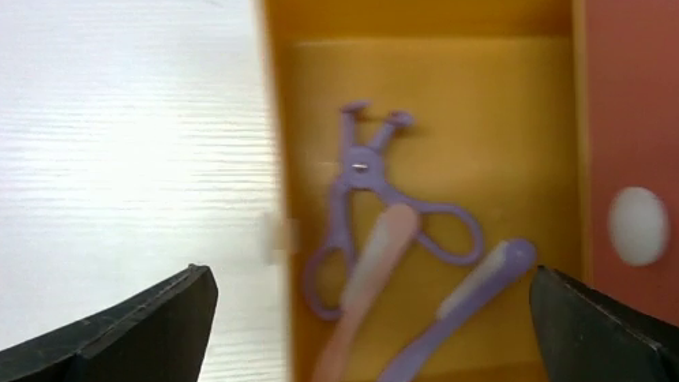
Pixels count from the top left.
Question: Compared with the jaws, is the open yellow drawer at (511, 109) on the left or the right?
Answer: I'm going with right.

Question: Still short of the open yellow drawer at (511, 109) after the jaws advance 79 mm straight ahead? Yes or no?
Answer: yes

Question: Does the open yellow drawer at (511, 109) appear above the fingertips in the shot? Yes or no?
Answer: Yes.

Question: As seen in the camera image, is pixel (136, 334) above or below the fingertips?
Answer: In the camera image, pixel (136, 334) is below the fingertips.

